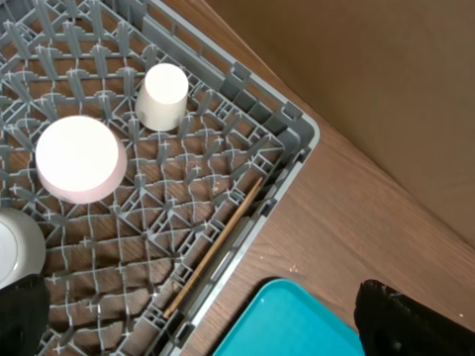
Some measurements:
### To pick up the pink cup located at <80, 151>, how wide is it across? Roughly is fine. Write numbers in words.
eleven centimetres

